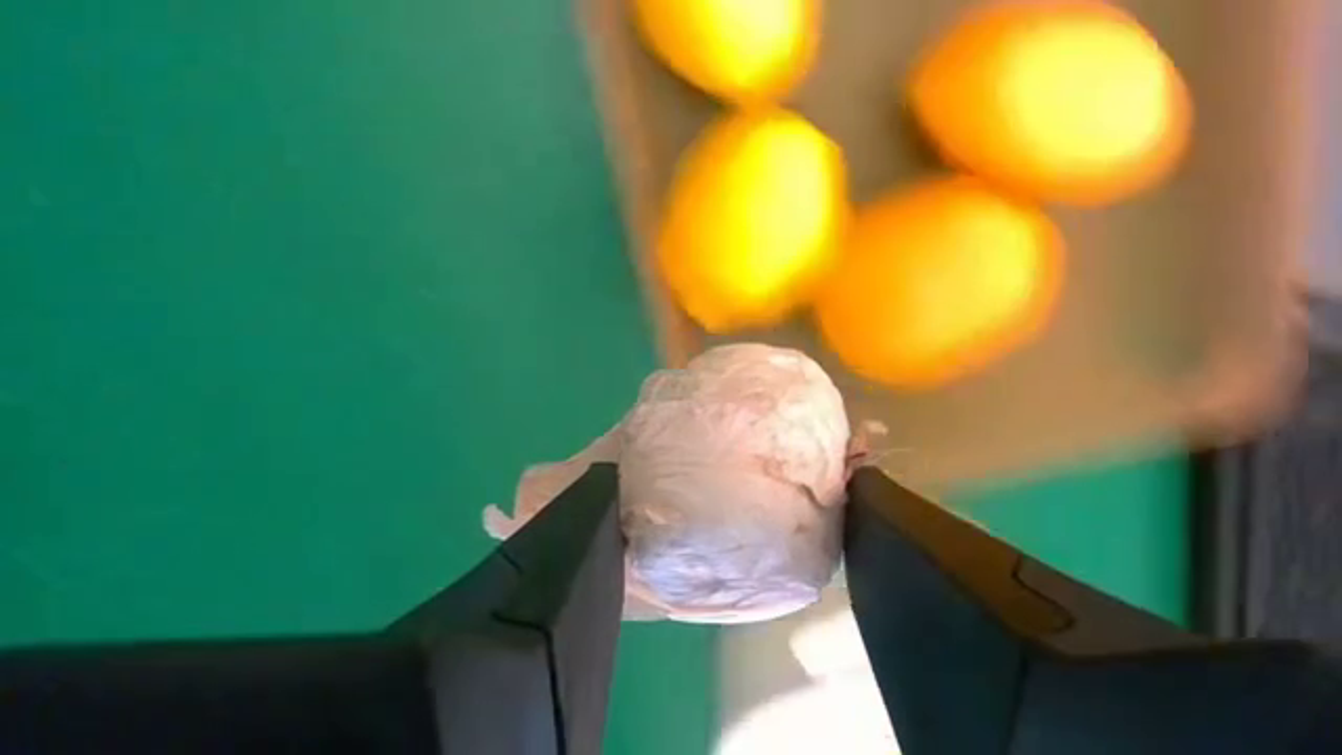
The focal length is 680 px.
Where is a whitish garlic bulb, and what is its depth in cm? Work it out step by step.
Pixel: (728, 449)
Edge pixels: (667, 370), (667, 617)
Span in pixels = 617 - 370 = 247 px
Real span ~ 3.9 cm
Distance = focal length * real span / span in pixels = 680 * 3.9 / 247 = 10.7 cm
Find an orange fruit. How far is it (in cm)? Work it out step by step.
Pixel: (938, 294)
Edge pixels: (894, 387), (991, 187)
Span in pixels = sqrt((991 - 894)**2 + (387 - 187)**2) = 222 px
Real span ~ 6.8 cm
Distance = focal length * real span / span in pixels = 680 * 6.8 / 222 = 20.8 cm
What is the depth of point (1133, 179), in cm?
19.8
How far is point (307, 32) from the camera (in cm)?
22.1
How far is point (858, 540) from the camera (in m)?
0.095
